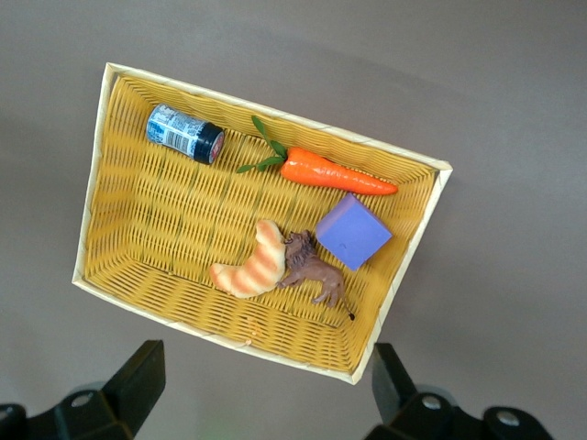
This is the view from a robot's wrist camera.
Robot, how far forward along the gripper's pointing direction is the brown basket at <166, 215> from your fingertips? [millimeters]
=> 324 mm
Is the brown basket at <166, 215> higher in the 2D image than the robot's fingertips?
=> yes
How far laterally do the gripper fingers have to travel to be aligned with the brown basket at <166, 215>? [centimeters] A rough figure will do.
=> left: 16 cm
